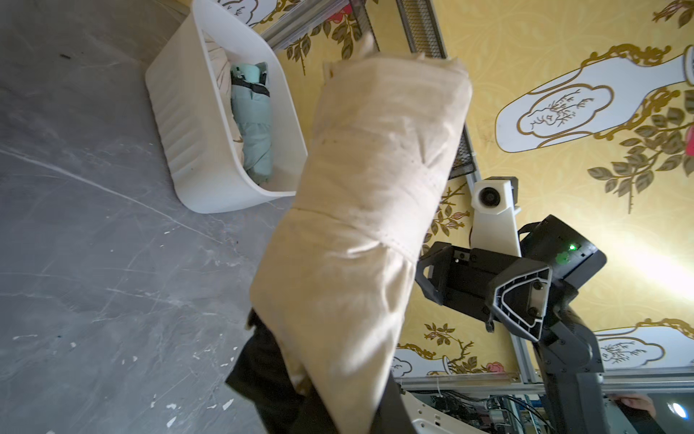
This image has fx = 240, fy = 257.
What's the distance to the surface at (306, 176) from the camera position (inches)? about 3.5 in
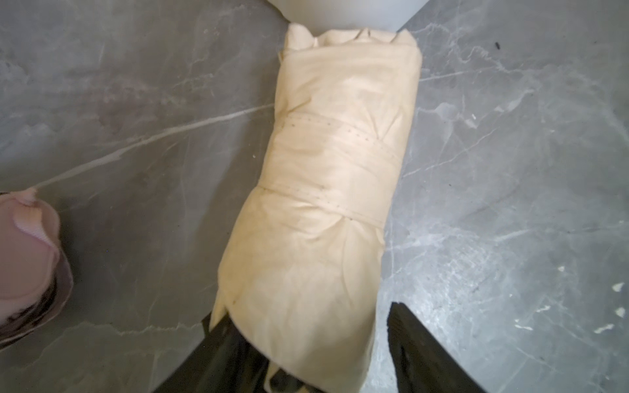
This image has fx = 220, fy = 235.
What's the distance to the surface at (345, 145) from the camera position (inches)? about 3.2 in
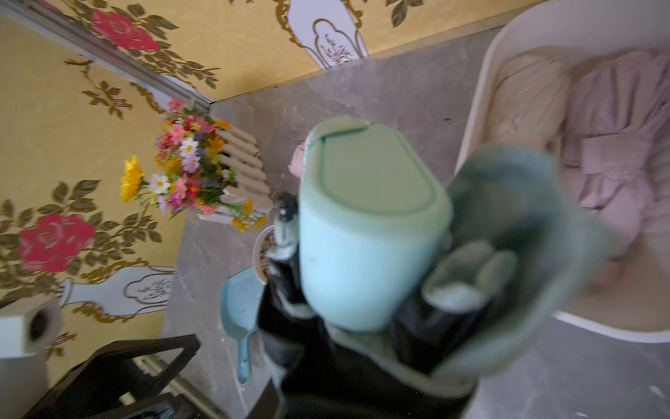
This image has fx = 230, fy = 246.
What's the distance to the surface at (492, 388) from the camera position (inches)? about 11.3 in
